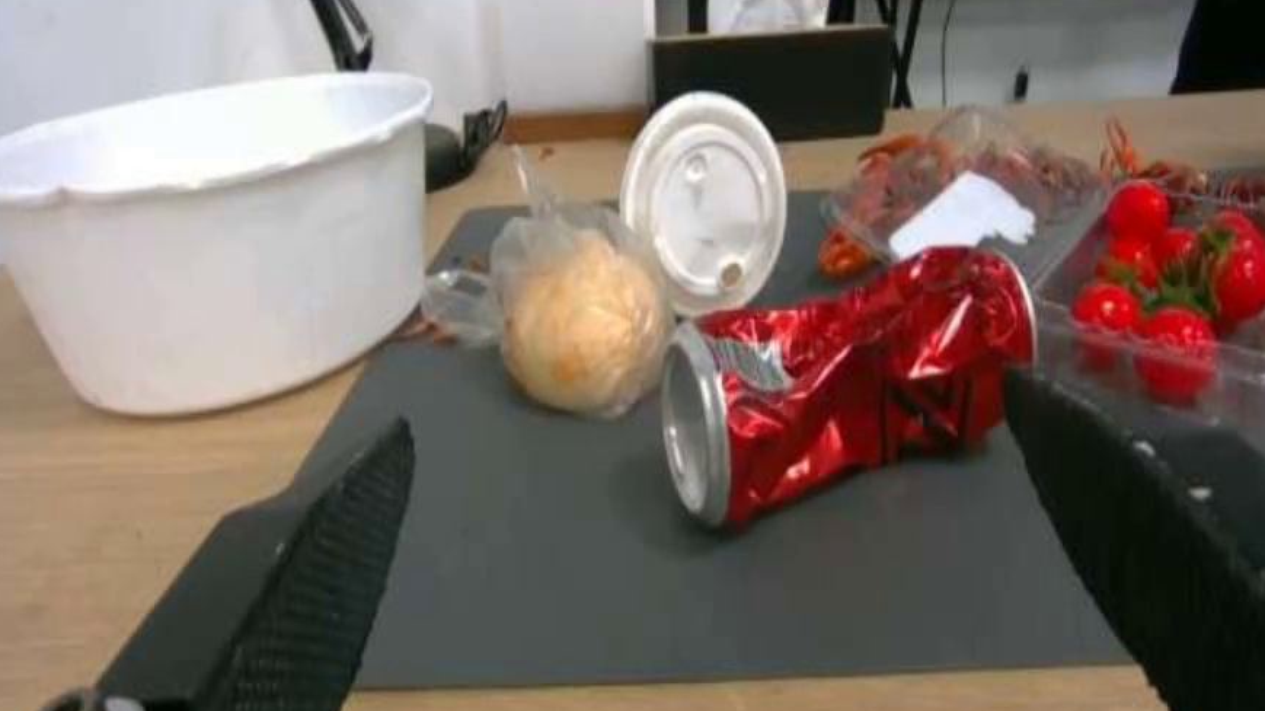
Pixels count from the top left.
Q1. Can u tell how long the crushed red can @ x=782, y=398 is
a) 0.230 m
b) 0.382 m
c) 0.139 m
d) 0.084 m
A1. c

